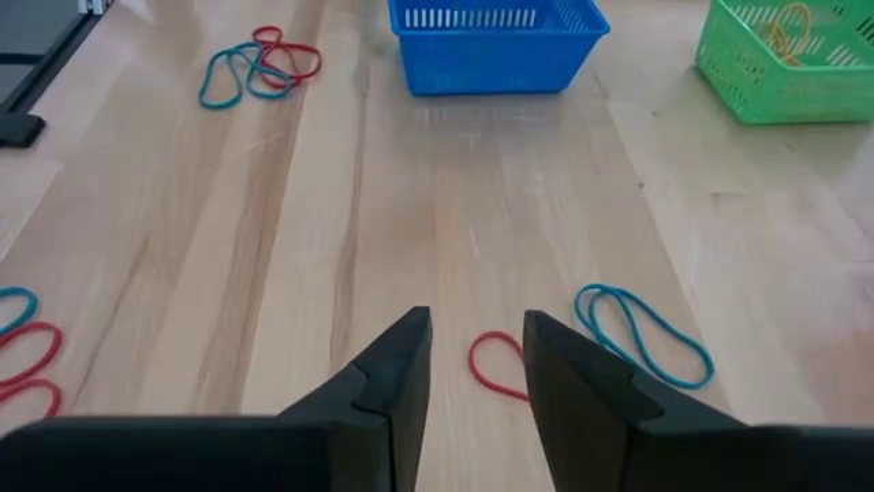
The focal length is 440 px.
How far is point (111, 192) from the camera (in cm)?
26.6
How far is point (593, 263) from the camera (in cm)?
26.0
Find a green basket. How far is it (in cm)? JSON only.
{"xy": [772, 90], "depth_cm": 31.4}
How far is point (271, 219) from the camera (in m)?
0.26
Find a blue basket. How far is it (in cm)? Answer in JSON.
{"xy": [484, 47], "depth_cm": 30.3}
